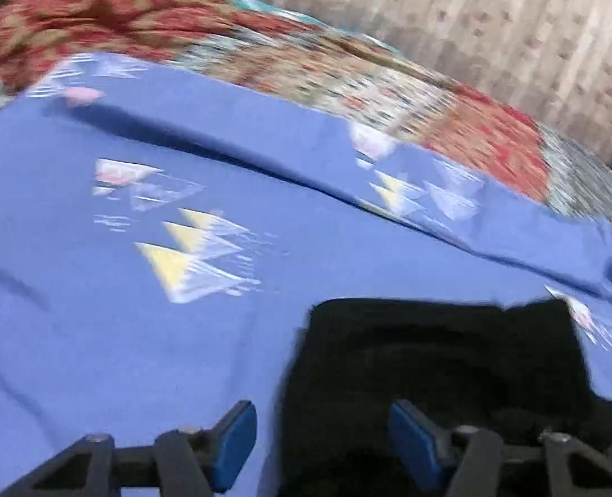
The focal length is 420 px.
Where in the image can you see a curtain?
(517, 10)

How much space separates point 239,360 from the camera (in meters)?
0.27

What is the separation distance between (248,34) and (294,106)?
262mm

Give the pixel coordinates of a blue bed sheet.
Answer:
(106, 331)

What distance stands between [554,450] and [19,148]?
57.0 cm

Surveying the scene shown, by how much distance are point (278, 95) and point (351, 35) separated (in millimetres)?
597

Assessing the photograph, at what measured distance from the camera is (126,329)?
0.26 metres

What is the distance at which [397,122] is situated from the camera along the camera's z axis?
623mm

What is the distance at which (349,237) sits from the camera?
0.46 m

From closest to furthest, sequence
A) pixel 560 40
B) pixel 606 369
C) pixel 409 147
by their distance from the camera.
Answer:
pixel 606 369 → pixel 409 147 → pixel 560 40

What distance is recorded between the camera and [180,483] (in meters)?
0.07

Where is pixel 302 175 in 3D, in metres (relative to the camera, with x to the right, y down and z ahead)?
(-0.005, -0.092, 0.529)

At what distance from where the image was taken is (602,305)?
0.52 meters

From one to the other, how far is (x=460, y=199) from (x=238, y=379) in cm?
43.9

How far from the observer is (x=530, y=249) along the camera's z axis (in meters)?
0.54

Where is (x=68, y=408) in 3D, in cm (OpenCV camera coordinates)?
(-13.6, 8.4, 19.8)

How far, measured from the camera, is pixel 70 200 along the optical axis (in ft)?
1.21

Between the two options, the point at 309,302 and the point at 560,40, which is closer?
the point at 309,302

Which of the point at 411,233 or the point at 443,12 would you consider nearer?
the point at 411,233
